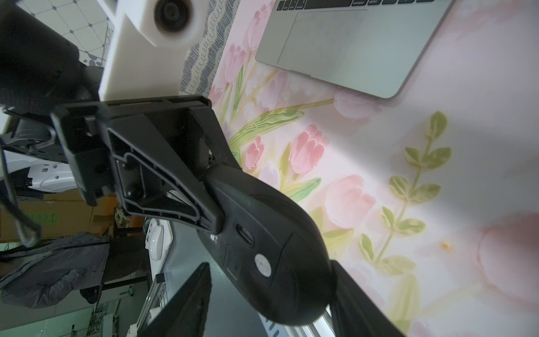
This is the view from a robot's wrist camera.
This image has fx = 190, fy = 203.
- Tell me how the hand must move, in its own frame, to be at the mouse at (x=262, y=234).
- You'd move 0.003 m left, 0.024 m up and 0.000 m forward.
